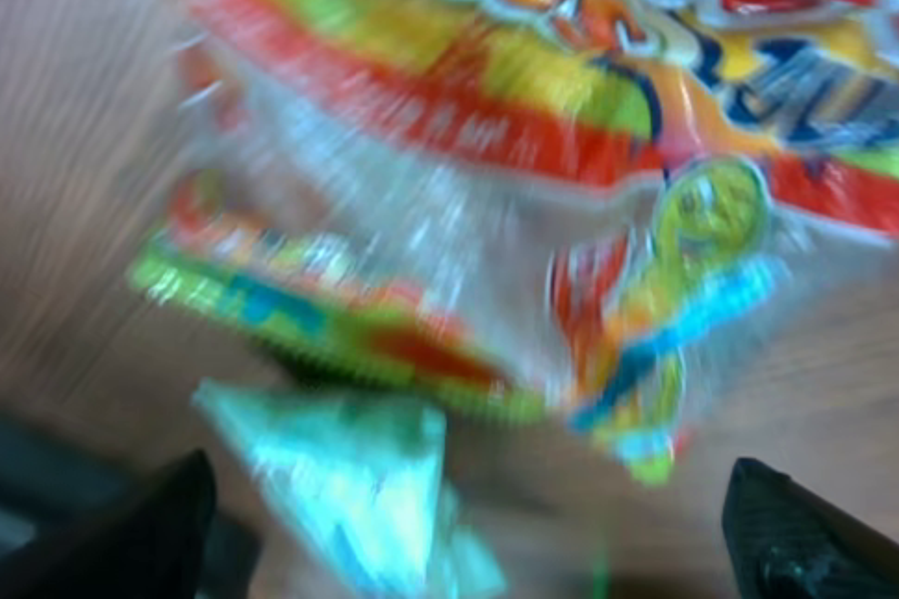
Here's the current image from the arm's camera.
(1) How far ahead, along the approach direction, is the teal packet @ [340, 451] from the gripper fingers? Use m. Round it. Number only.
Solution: 0.06
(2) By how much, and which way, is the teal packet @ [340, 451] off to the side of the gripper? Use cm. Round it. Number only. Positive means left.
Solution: 4
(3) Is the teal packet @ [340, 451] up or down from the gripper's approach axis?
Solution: down
